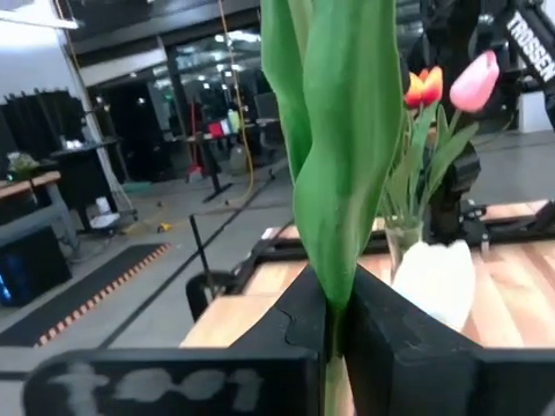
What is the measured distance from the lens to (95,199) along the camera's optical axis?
4030 millimetres

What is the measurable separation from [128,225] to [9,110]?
1.497m

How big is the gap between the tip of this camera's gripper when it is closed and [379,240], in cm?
62.6

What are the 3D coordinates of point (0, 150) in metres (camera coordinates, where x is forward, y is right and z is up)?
(3.519, -2.498, 0.517)

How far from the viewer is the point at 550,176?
9.269ft

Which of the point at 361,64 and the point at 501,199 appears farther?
the point at 501,199

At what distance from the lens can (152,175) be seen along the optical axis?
522.3 cm

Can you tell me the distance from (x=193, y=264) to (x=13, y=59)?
118.98 inches

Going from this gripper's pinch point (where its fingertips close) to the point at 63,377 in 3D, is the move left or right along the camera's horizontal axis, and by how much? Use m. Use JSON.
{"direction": "left", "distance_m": 0.037}

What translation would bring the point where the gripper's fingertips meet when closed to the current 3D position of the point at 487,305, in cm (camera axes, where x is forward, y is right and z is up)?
(36.8, 26.1, -11.0)

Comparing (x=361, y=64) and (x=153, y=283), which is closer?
(x=361, y=64)

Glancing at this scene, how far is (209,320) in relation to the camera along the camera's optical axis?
1.685ft

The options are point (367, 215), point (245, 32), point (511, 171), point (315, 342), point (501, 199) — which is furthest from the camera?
point (245, 32)

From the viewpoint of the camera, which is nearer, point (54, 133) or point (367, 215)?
point (367, 215)

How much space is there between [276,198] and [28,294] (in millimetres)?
2313

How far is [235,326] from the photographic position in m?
0.487

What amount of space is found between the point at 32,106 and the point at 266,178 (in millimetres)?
2535

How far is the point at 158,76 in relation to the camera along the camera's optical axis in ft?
15.949

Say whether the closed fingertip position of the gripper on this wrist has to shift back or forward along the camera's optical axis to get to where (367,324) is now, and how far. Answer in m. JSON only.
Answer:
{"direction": "back", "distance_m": 0.038}

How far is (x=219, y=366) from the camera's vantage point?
35mm

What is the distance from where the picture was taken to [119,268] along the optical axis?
3122 mm

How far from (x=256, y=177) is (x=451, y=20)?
436.8 cm

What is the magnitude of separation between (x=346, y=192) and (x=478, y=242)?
2.075 ft

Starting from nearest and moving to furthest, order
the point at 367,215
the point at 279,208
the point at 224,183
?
the point at 367,215
the point at 279,208
the point at 224,183

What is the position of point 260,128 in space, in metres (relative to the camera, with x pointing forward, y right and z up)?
(4.602, -0.198, 0.965)

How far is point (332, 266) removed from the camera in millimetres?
81

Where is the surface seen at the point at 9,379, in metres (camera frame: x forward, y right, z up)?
(1.957, -1.353, -0.871)
